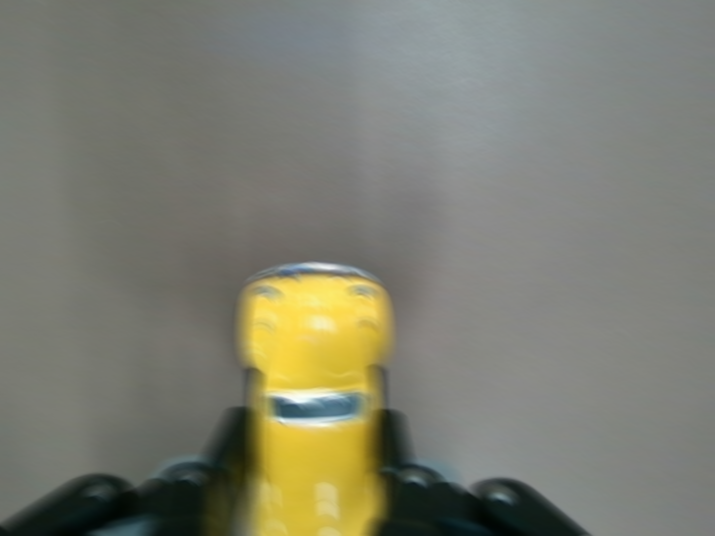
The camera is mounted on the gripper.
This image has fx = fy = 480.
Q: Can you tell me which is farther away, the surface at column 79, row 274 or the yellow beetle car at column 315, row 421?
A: the surface at column 79, row 274
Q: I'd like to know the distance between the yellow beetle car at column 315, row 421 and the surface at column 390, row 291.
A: 0.059 m
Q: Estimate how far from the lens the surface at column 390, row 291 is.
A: 0.179 m
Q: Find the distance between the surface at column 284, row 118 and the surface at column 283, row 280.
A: 0.061 m
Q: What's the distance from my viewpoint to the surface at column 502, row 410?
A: 0.184 m
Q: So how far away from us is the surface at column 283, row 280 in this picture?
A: 0.155 m
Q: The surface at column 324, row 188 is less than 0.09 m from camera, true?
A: no
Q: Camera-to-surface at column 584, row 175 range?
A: 0.175 m
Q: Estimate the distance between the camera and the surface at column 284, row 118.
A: 0.172 m
